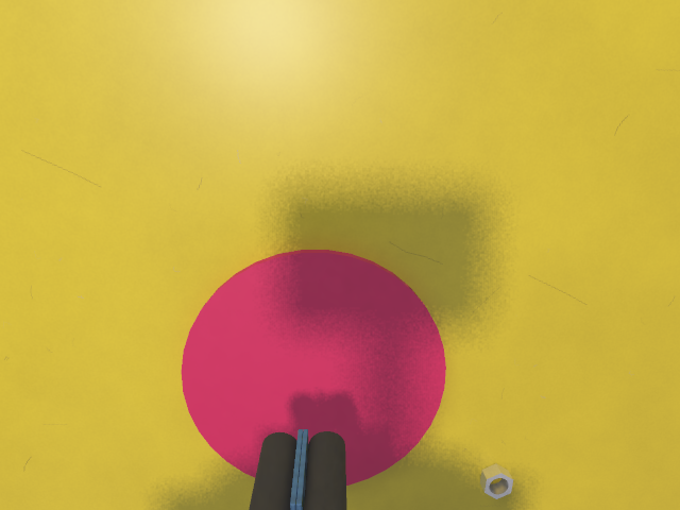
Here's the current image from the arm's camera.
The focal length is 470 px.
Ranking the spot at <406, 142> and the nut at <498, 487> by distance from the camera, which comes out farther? The nut at <498, 487>.
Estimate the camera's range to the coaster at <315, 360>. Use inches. About 5.9 in.
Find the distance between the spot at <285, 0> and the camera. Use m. About 0.125 m.
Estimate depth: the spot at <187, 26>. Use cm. About 12.6 cm.
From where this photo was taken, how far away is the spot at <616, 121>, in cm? About 13.8 cm.
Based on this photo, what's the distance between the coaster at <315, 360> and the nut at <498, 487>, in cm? About 8.4 cm.
